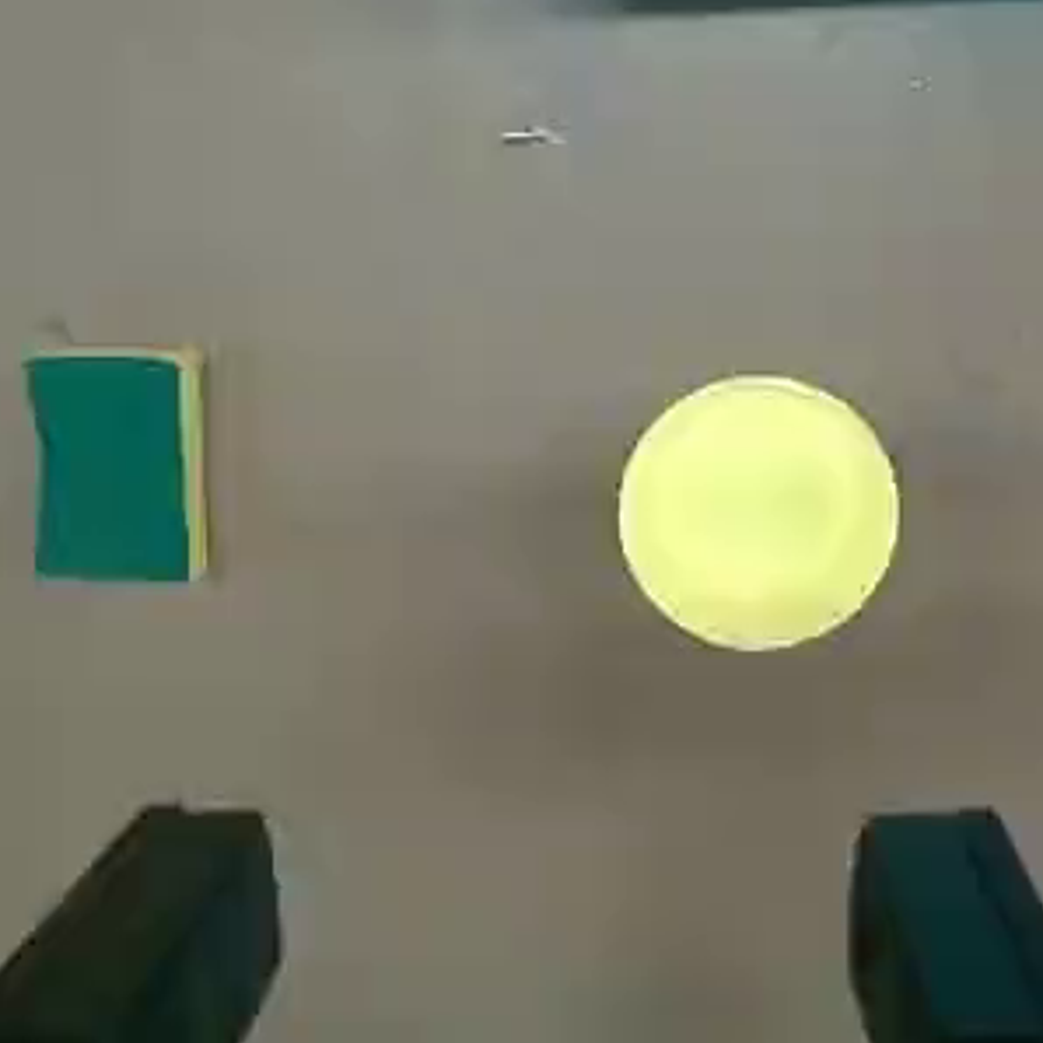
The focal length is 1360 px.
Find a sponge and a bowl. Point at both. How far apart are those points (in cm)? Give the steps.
Sponge: pixel (113, 463), depth ~ 61.4 cm
Bowl: pixel (757, 516), depth ~ 60.0 cm
Difference in the image plane ~ 29.2 cm
Depth difference = 61.4 - 60.0 = 1.4 cm
Distance = sqrt(difference in the image plane**2 + depth difference**2) = sqrt(29.2**2 + 1.4**2) = 29.2 cm
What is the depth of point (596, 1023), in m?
0.660
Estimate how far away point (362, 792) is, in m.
0.643
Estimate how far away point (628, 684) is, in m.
0.634
